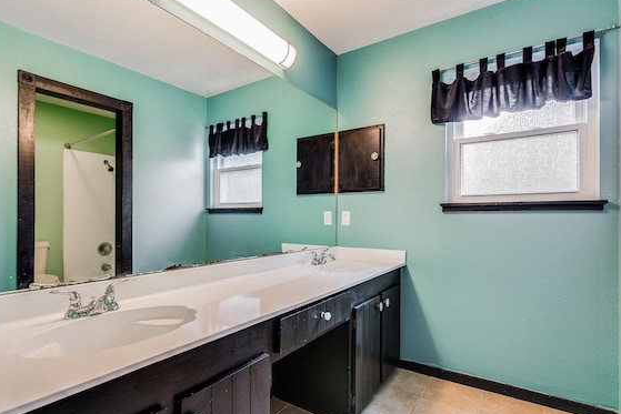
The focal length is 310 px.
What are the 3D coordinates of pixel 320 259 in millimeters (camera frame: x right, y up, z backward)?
(68, -361, -2109)

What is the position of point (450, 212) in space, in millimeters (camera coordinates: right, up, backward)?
(896, -37, -1971)

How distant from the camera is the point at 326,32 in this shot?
7.12ft

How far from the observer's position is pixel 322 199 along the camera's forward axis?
2.25 m

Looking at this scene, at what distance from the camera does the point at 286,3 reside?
1.88 meters

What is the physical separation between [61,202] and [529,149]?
7.32ft

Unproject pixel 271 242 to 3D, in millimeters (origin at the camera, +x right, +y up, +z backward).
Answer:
(-237, -217, -1860)

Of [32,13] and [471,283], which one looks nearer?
[32,13]

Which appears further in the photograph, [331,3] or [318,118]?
[318,118]

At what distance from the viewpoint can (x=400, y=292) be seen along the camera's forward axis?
7.05 feet

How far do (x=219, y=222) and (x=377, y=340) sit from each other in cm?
113

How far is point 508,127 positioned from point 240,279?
179 centimetres

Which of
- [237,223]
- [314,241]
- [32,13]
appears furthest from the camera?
[314,241]

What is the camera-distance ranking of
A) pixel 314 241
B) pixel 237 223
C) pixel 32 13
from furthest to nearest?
pixel 314 241, pixel 237 223, pixel 32 13

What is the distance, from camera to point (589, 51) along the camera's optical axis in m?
1.56

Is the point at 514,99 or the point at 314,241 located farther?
the point at 314,241

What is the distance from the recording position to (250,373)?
3.21 feet

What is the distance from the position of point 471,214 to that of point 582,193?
533mm

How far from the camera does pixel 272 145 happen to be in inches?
73.9

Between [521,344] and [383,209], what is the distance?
113 cm

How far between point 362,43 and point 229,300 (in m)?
2.05

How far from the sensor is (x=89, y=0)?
42.3 inches

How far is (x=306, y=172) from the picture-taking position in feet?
6.92
